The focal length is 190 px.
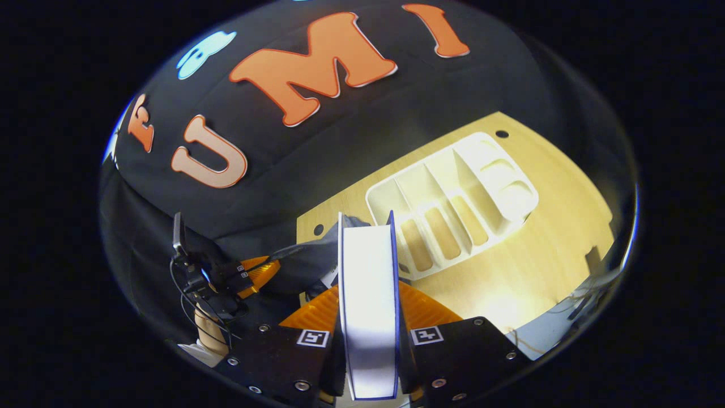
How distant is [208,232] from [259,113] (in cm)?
75.3

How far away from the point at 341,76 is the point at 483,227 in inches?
23.01

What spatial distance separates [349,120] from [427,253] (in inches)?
19.29

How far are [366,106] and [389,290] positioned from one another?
0.527 metres

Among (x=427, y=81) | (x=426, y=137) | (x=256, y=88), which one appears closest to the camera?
(x=256, y=88)

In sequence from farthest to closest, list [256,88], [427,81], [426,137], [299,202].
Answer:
[299,202] > [426,137] > [427,81] > [256,88]

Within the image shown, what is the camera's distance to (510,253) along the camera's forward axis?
0.331 metres

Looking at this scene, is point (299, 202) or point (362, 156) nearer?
point (362, 156)

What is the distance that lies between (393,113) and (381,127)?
70mm

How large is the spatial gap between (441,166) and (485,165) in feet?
0.379

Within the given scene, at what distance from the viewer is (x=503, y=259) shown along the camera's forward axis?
0.336 meters

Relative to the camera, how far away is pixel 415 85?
16.11 inches

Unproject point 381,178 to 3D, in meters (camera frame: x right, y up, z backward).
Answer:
(0.074, 0.138, -0.707)

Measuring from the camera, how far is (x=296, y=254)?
13.88 inches

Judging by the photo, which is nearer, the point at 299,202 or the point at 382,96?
the point at 382,96

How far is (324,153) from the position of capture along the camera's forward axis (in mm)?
574

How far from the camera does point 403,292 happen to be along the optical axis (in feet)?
0.381

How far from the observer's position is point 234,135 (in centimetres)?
39.4

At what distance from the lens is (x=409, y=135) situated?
0.595 meters

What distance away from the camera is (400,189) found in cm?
45.7

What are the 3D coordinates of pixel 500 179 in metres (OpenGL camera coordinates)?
(0.298, 0.071, -0.302)

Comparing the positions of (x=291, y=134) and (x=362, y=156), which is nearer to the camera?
(x=291, y=134)

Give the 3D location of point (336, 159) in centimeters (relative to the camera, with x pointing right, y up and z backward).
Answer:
(-9.5, 19.7, -61.4)
